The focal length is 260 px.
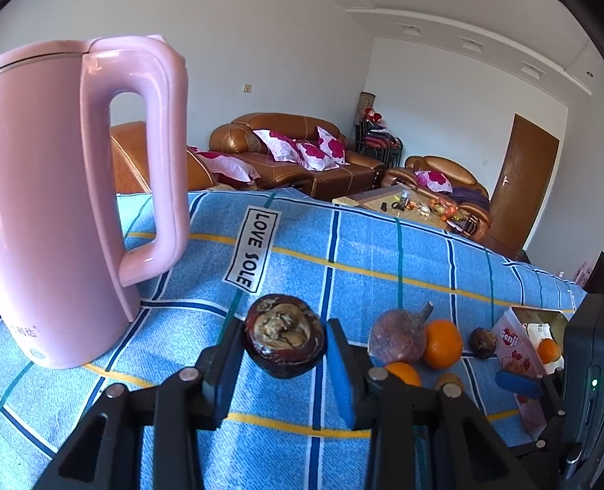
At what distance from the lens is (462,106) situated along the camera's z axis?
9.814 ft

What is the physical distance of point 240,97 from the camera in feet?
7.162

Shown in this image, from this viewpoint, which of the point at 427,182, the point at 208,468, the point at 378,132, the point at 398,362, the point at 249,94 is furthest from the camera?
the point at 378,132

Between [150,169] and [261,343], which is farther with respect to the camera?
[150,169]

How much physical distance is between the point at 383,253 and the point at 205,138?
2340 millimetres

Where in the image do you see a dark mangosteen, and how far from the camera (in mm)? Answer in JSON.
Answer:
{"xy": [285, 336], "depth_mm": 100}

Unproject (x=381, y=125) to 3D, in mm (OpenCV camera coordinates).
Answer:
(1271, -1884, 3549)

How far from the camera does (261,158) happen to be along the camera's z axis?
1975 millimetres

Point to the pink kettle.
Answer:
(43, 211)

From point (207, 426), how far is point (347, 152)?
3.534m

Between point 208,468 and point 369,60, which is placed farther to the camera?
point 369,60

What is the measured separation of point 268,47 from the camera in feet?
6.857

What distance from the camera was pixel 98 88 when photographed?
0.083m

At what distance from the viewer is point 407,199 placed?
1676 mm

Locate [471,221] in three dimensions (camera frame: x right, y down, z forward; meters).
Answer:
(2.104, -0.325, 2.617)

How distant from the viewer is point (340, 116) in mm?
3594

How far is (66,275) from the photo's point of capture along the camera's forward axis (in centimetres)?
10.3

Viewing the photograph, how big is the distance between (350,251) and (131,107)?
207.6cm

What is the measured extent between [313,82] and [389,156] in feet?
5.165
